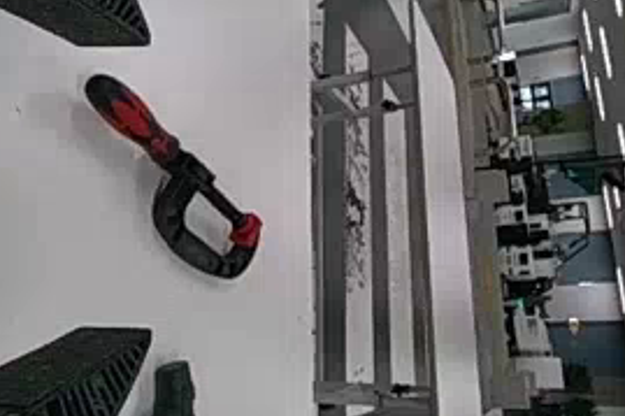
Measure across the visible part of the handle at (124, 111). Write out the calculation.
Actual span ≈ 7.6 cm
Opposite edges: (91, 77), (173, 160)
Span in pixels = √((173 − 91)² + (160 − 77)²) = 117 px
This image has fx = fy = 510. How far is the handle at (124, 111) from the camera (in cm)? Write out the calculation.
Depth = focal length × actual span / span in pixels = 510 × 7.6 / 117 = 33.1 cm
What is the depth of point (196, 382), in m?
0.393
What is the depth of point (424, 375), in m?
3.781
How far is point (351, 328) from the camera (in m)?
2.641
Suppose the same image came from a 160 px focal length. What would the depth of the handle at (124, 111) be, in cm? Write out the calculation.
Depth = focal length × actual span / span in pixels = 160 × 7.6 / 117 = 10.4 cm
